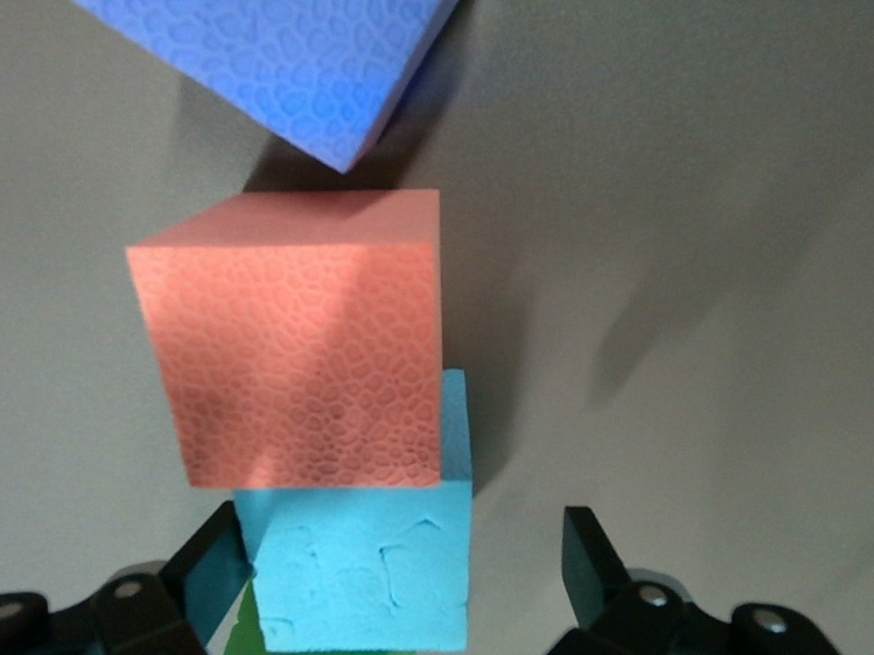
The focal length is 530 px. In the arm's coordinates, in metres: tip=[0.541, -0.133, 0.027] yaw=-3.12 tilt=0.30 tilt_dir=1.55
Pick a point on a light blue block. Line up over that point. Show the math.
Light blue block: pixel (362, 566)
Spot straight below the gripper: (408, 533)
Error right in the picture ~ -0.010 m
Error up in the picture ~ 0.011 m, ignoring height (the point only appears below the landing spot because of the viewpoint)
Picture right, in the arm's axes = (cos(yaw), sin(yaw)) = (cos(-3.12), sin(-3.12)) = (-1.000, -0.022)
Picture up, in the arm's axes = (-sin(yaw), cos(yaw)) = (0.022, -1.000)
Move = error right * picture right + error up * picture up = -0.010 * (-1.000, -0.022) + 0.011 * (0.022, -1.000) = (0.010, -0.011) m
Target = tip + move = (0.541, -0.133) + (0.010, -0.011) = (0.551, -0.144) m
Length of the move = sqrt(0.010**2 + (-0.011)**2) = 0.015 m
Lined up already (within 0.02 m)? 0.015 < 0.02, so yes
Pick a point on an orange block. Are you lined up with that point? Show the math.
Orange block: pixel (290, 306)
Spot straight below the gripper: (408, 533)
Error right in the picture ~ -0.017 m
Error up in the picture ~ 0.085 m
Picture right, in the arm's axes = (cos(yaw), sin(yaw)) = (cos(-3.12), sin(-3.12)) = (-1.000, -0.022)
Picture up, in the arm's axes = (-sin(yaw), cos(yaw)) = (0.022, -1.000)
Move = error right * picture right + error up * picture up = -0.017 * (-1.000, -0.022) + 0.085 * (0.022, -1.000) = (0.019, -0.085) m
Target = tip + move = (0.541, -0.133) + (0.019, -0.085) = (0.560, -0.218) m
Length of the move = sqrt(0.019**2 + (-0.085)**2) = 0.087 m
Lined up (within 0.02 m)? 0.087 >= 0.02, so no
